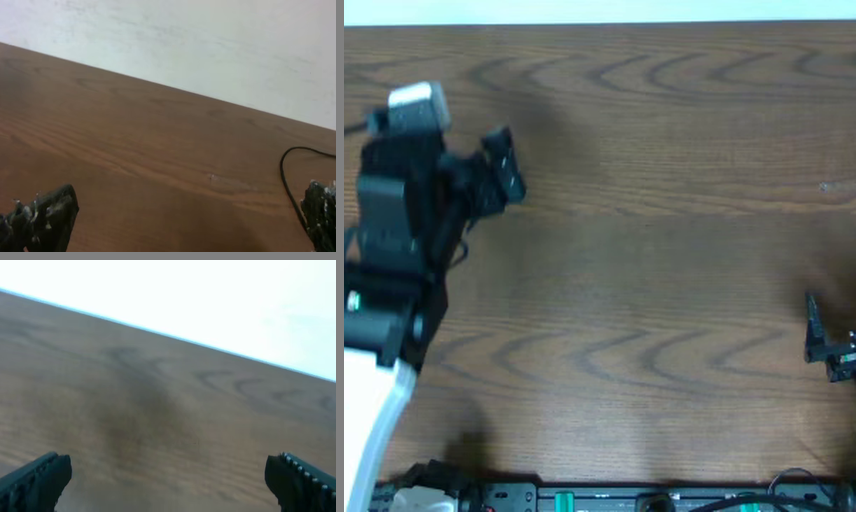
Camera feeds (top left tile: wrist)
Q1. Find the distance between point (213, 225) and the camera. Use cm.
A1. about 28.1 cm

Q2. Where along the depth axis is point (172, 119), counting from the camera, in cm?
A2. about 48.3 cm

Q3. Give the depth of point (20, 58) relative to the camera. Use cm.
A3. about 62.2 cm

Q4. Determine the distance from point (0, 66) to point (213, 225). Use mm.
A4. about 594 mm

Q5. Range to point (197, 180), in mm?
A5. about 343 mm

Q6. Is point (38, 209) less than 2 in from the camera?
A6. no

